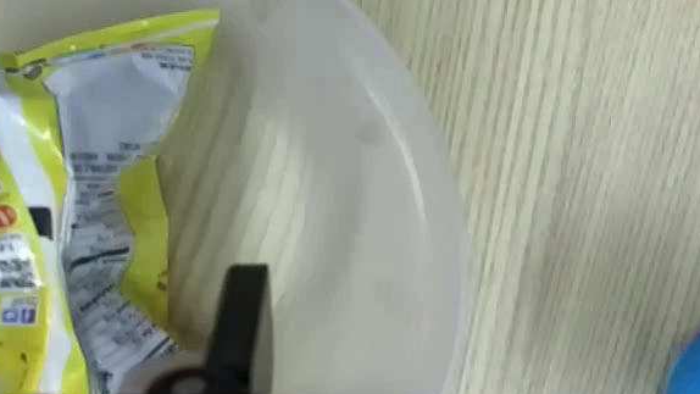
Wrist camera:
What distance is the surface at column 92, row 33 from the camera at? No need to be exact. 11in
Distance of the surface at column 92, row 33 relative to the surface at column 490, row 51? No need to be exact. 5in
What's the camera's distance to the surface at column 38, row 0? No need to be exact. 11in
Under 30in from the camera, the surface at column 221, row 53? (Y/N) Y
